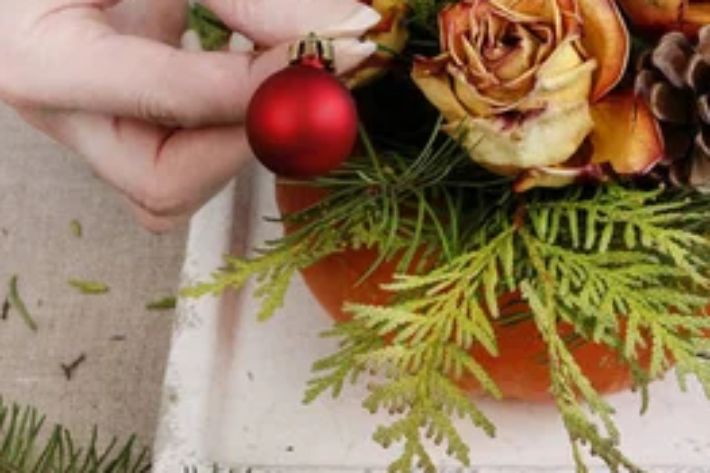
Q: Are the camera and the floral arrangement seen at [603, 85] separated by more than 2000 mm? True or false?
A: false
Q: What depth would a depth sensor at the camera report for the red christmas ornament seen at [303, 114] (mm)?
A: 830 mm
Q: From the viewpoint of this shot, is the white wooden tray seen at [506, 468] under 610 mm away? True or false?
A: false
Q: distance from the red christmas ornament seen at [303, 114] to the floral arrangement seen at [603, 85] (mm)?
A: 109 mm
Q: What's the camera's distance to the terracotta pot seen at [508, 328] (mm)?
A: 937 mm
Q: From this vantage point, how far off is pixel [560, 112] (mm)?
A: 862 mm
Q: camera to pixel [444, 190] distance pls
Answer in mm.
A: 920 mm
